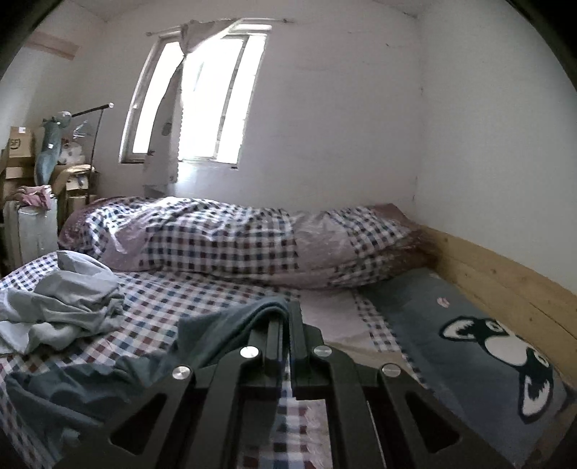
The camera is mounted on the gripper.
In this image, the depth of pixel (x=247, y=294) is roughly 785 millimeters.
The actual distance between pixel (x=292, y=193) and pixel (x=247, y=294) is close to 729 millimeters.
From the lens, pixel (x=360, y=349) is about 541 millimeters away.
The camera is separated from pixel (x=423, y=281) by 798 millimeters.
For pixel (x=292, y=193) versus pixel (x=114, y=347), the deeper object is pixel (x=292, y=193).
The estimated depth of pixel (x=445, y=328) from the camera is 503 millimeters.
